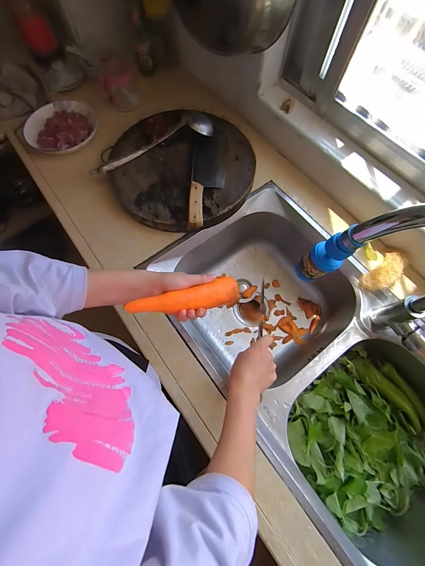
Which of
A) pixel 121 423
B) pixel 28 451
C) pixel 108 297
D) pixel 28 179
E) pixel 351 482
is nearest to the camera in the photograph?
pixel 28 451

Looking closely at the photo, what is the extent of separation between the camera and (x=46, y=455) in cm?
18.9

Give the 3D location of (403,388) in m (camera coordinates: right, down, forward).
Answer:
(0.439, 0.242, 0.595)

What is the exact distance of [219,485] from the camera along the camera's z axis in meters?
0.304

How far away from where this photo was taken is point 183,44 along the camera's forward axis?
0.721 metres

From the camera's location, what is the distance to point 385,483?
1.805 ft

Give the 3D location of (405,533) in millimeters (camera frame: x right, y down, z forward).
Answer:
(377, 488, 516)

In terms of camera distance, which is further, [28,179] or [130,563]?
[28,179]

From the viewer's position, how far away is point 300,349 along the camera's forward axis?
0.695 metres

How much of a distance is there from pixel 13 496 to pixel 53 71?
108.6 centimetres

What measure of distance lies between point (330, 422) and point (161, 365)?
0.404 meters

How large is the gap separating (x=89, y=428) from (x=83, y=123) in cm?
78.9

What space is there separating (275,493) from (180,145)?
77.2 centimetres

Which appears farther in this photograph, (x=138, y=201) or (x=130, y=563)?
(x=138, y=201)

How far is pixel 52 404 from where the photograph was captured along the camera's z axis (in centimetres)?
22.5

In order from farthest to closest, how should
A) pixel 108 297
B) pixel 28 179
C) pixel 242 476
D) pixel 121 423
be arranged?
pixel 28 179 → pixel 108 297 → pixel 242 476 → pixel 121 423

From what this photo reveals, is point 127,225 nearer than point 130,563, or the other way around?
point 130,563

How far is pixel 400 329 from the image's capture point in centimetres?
49.6

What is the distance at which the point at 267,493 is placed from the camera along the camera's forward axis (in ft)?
1.456

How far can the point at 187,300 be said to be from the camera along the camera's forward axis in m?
0.396

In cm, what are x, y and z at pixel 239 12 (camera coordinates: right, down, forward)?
(5.1, -52.1, 46.4)

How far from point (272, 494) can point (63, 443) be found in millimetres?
401

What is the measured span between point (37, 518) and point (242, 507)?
216mm
